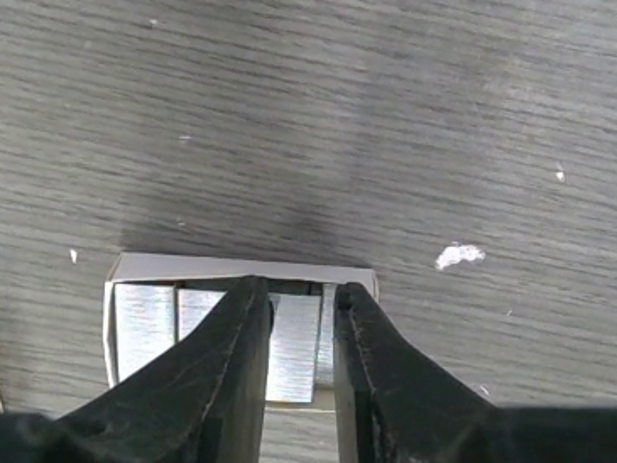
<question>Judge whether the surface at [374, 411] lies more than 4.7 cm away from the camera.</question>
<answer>Yes.</answer>
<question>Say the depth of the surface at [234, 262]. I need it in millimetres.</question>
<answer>159 mm.</answer>
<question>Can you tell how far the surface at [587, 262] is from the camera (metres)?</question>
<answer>0.161 m.</answer>
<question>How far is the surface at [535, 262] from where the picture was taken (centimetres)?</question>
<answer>16.1 cm.</answer>
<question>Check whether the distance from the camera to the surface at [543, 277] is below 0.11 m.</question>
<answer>No.</answer>
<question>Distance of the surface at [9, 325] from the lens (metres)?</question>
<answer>0.166 m.</answer>
